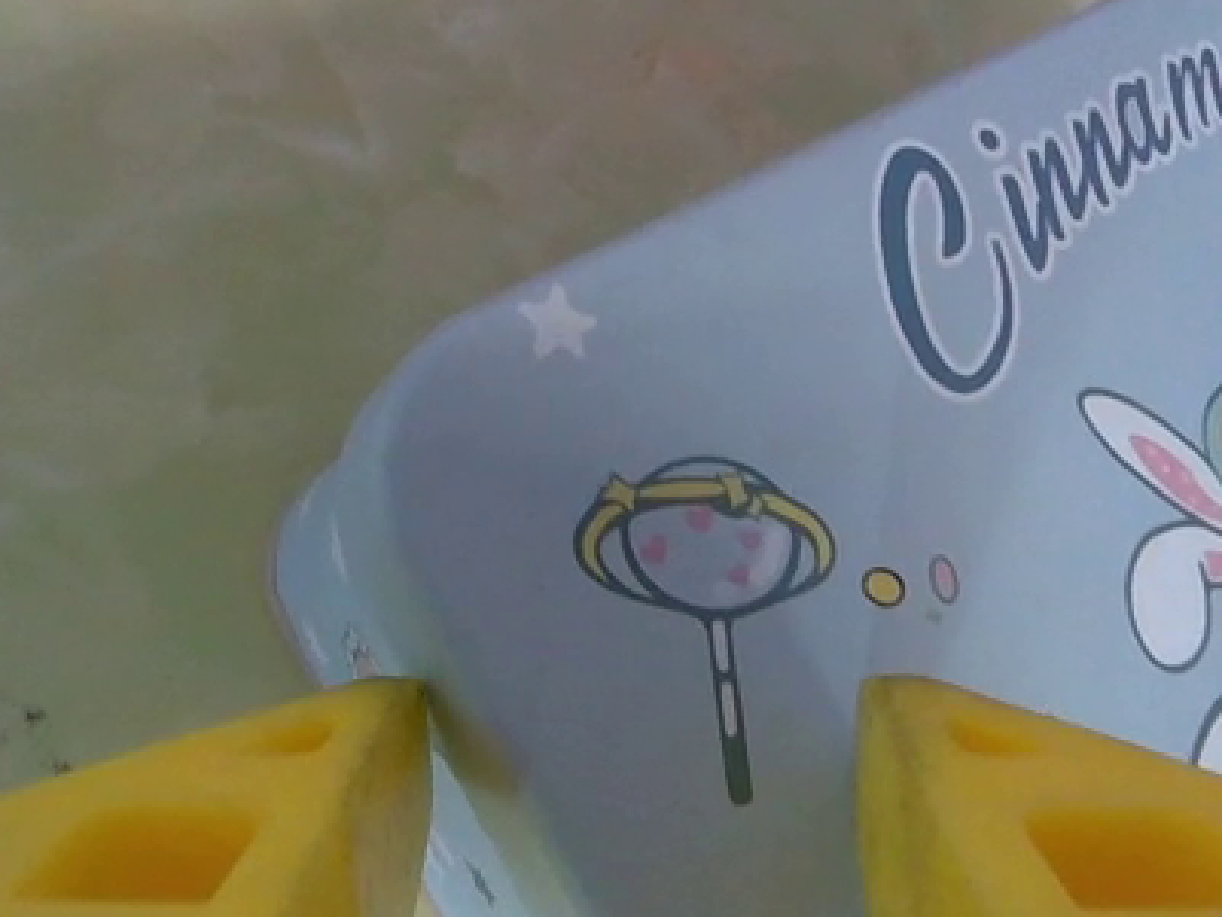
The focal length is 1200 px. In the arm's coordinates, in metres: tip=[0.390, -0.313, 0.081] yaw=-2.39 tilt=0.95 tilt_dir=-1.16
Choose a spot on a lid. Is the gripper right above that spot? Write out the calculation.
Lid: pixel (638, 781)
Spot straight below the gripper: (628, 663)
Gap right in the image ≈ 0.002 m
Gap up in the image ≈ -0.008 m
Image right, in the arm's axes = (cos(yaw), sin(yaw)) = (cos(-2.39), sin(-2.39)) = (-0.731, -0.683)
Image up, in the arm's axes = (-sin(yaw), cos(yaw)) = (0.683, -0.731)
Move = gap right × image right + gap up × image up = 0.002 × (-0.731, -0.683) + (-0.008) × (0.683, -0.731) = (-0.007, 0.004) m
Target = tip + move = (0.390, -0.313) + (-0.007, 0.004) = (0.383, -0.309) m
Length of the move = √((-0.007)² + 0.004²) = 0.008 m
Lined up (within 0.02 m)? 0.008 < 0.02, so yes
